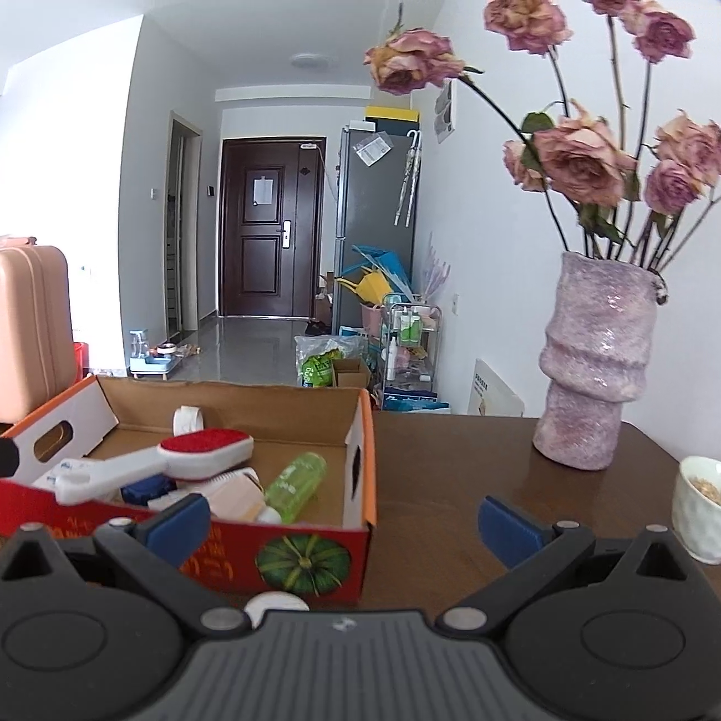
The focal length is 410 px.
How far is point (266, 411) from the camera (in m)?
0.44
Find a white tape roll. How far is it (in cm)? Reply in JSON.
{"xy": [187, 420], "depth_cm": 40.4}
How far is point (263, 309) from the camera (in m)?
4.59
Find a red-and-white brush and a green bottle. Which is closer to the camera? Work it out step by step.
Red-and-white brush: pixel (167, 463), depth ≈ 29.8 cm
Green bottle: pixel (298, 486), depth ≈ 33.1 cm
Comparison: 29.8 < 33.1
Closer: red-and-white brush
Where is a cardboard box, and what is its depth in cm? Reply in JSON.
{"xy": [311, 560], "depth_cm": 23.3}
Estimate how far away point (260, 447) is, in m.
0.44
